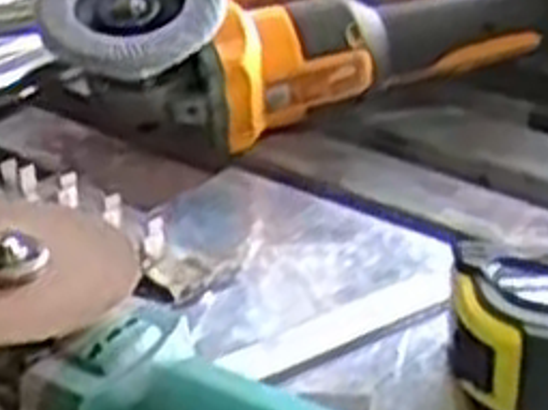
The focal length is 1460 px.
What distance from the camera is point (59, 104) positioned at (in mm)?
832

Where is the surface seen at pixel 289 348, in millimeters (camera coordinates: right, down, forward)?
(6, 61, 613)

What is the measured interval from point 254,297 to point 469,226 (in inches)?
4.74

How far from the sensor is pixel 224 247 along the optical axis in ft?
2.28

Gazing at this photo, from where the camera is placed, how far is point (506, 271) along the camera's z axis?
1.879ft

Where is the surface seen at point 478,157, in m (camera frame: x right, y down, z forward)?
(0.110, -0.025, 0.786)

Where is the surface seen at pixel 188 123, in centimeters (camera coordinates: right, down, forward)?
(-4.4, -4.2, 75.3)

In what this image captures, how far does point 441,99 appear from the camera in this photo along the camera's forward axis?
2.757 feet

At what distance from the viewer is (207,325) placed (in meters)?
0.64

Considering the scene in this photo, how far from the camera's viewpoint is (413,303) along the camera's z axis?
630 mm

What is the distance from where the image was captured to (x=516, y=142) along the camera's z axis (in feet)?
2.63

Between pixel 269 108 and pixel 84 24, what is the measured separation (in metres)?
0.11

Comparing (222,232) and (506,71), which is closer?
(222,232)

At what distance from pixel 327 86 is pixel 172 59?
0.307 feet

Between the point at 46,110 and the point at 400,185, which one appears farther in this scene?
the point at 46,110

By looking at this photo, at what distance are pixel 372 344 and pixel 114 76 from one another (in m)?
0.20

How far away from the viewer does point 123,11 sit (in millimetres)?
722

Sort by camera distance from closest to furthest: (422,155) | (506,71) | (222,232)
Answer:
1. (222,232)
2. (422,155)
3. (506,71)

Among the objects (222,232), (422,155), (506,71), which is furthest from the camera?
(506,71)

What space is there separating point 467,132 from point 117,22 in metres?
0.21

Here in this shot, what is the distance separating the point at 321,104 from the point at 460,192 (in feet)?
0.32

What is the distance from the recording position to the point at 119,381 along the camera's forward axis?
1.559ft
